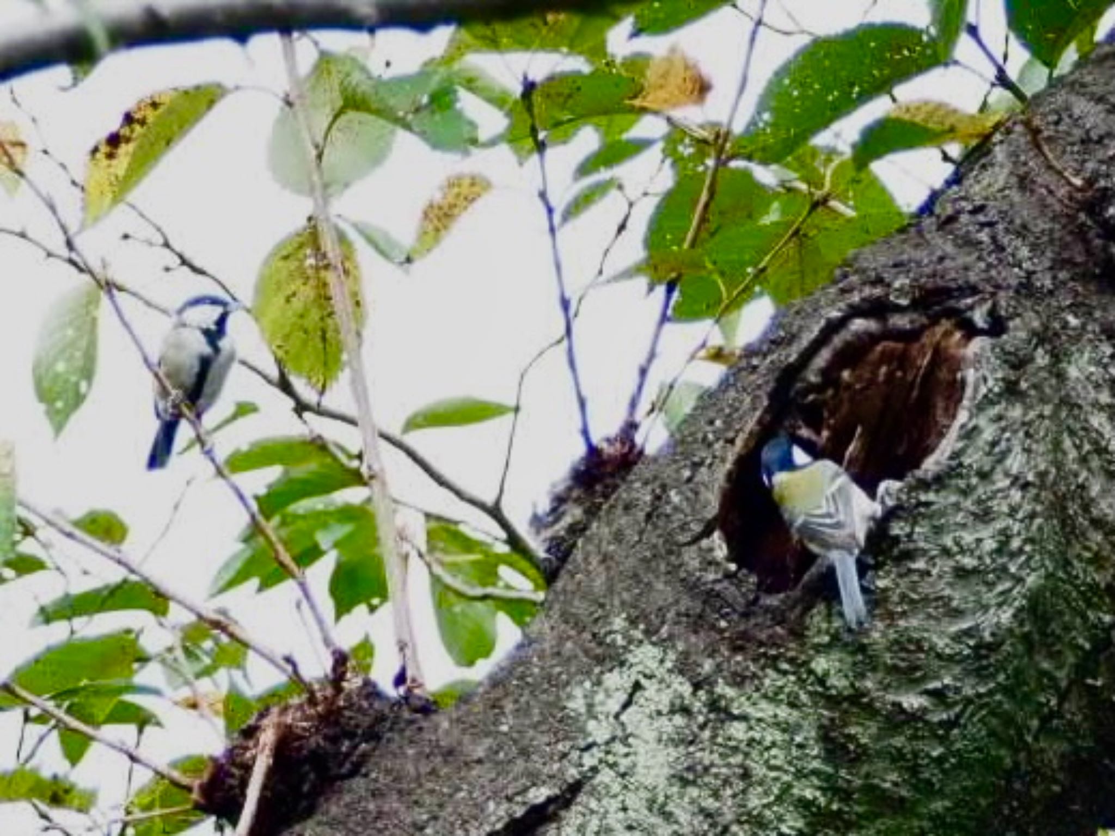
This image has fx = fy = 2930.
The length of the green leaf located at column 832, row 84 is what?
0.13 m
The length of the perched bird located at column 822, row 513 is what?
0.11 m
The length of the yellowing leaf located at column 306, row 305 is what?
0.11 m
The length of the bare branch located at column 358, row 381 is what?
0.43 m
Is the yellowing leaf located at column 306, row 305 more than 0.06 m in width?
yep
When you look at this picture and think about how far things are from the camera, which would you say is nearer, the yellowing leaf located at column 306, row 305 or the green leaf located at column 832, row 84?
the green leaf
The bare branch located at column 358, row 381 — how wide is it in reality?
0.01 m
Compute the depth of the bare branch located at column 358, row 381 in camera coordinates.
1.87 m
